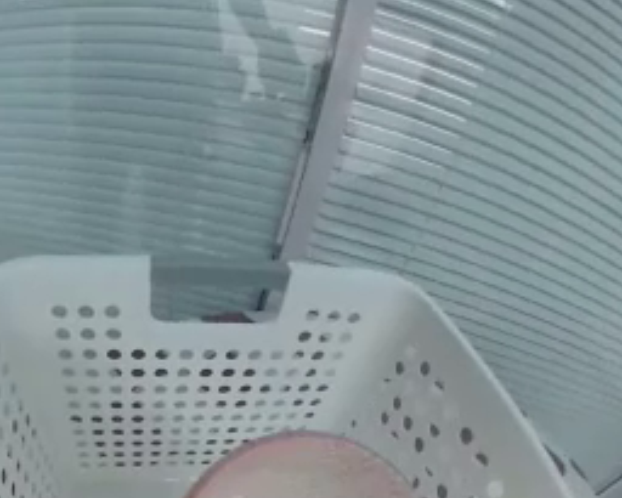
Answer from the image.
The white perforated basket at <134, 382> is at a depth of 0.210 m.
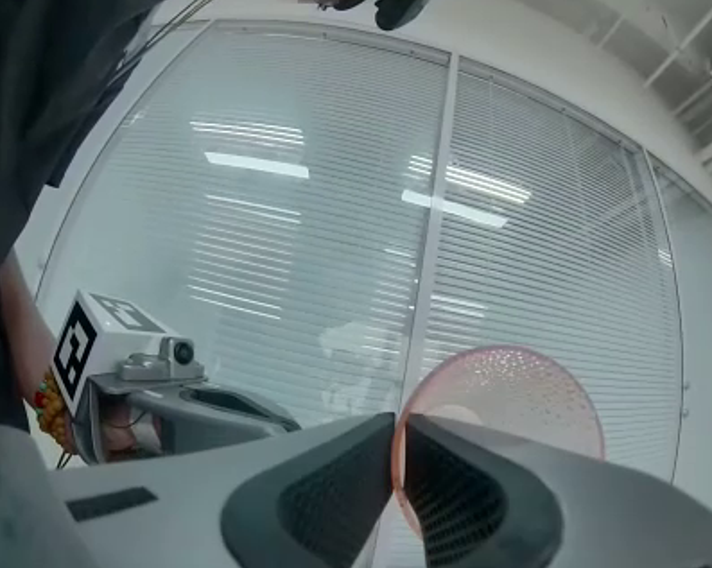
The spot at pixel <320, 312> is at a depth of 0.634 m.
